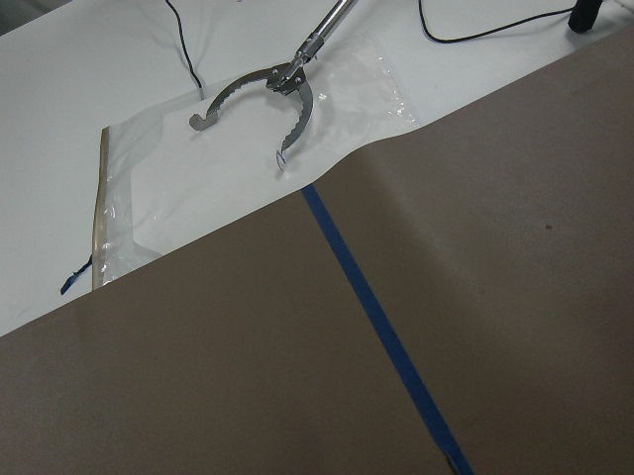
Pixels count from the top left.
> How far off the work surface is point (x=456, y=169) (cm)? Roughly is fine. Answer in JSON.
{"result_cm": 11}
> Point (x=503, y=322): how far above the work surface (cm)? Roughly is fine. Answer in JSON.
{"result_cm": 11}
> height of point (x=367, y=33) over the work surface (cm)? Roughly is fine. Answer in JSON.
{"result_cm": 0}
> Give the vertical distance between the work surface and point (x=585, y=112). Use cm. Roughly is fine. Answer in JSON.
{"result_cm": 11}
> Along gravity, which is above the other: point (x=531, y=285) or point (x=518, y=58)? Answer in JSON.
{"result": "point (x=531, y=285)"}
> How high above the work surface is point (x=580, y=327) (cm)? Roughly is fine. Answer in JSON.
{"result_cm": 11}
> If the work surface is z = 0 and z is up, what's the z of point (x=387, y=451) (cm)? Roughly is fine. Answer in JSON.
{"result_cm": 11}
